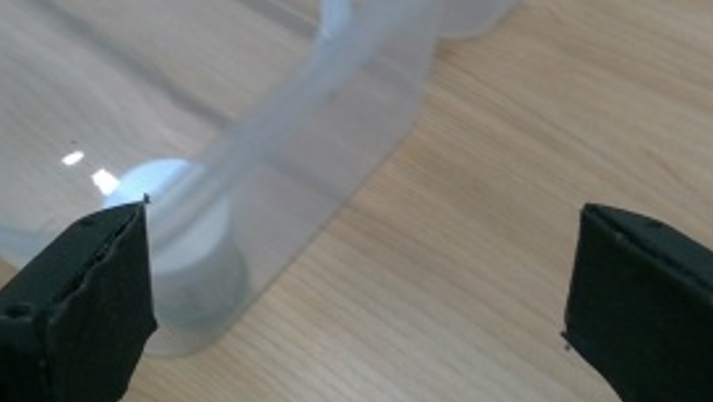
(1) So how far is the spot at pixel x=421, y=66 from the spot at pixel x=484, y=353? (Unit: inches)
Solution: 5 inches
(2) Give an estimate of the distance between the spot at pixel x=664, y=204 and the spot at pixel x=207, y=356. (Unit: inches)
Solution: 8 inches
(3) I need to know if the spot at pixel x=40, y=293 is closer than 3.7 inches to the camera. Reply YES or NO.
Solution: YES
